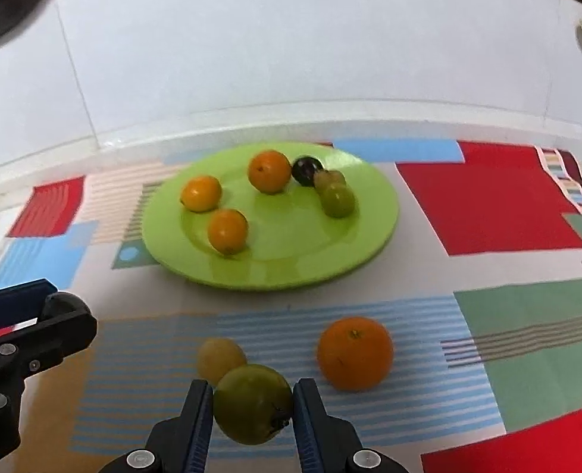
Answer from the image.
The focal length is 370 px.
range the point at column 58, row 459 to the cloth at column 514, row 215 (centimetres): 42
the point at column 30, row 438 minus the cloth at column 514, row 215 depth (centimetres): -16
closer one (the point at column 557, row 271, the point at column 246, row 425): point at column 246, row 425
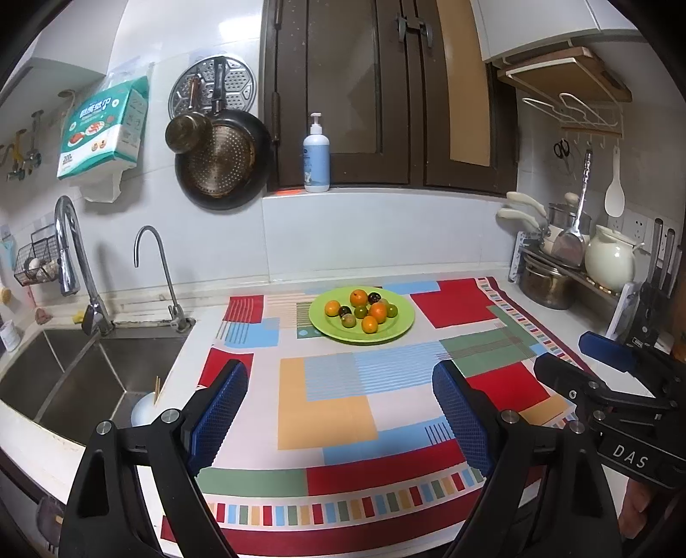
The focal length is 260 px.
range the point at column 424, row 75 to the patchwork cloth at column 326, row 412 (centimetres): 80
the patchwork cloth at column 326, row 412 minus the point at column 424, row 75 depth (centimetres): -17
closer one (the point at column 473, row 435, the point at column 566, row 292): point at column 473, row 435
